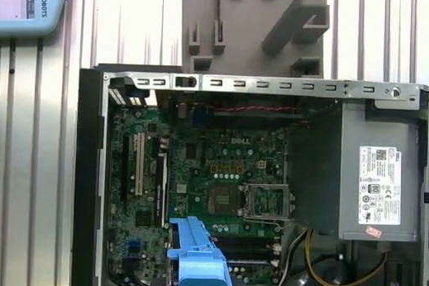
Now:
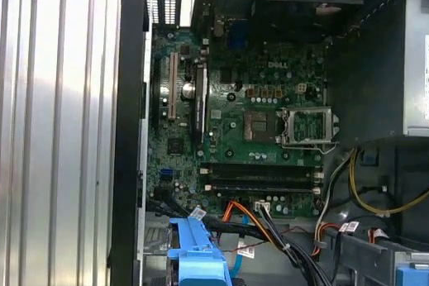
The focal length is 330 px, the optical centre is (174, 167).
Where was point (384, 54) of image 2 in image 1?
[328, 154]
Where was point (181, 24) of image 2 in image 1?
[148, 104]
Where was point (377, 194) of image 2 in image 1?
[334, 262]
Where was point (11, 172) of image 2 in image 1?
out of view
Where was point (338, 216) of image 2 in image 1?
[296, 282]
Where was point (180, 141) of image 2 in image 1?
[148, 214]
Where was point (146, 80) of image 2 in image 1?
[101, 193]
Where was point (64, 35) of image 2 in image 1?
[39, 109]
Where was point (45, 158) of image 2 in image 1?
[23, 226]
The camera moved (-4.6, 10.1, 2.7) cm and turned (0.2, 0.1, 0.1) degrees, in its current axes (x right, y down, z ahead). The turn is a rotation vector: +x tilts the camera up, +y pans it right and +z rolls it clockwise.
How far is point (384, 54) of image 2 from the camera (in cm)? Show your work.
Same point in image 1: (328, 154)
Lens distortion: small
Without the rotation = (328, 154) rotated by (-0.2, -0.1, -0.1) degrees = (327, 155)
Shift in y = 155 - 54 = 101 px
Pixels from centre = 155 - 167 = -12 px
Depth = (focal length · move down - pixels from centre · move ahead) / shift = (330 · 10.1 - (-12) · 2.7) / 101 = (3333 - (-32.4)) / 101 = 3365.4 / 101 = 33.3 cm
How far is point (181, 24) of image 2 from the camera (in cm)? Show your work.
Same point in image 1: (148, 104)
Lens distortion: small
Without the rotation = (148, 104) rotated by (-0.2, -0.1, -0.1) degrees = (147, 105)
Shift in y = 105 - 24 = 81 px
Pixels from centre = 105 - 167 = -62 px
Depth = (focal length · move down - pixels from centre · move ahead) / shift = (330 · 10.1 - (-62) · 2.7) / 81 = (3333 - (-167.4)) / 81 = 3500.4 / 81 = 43.2 cm
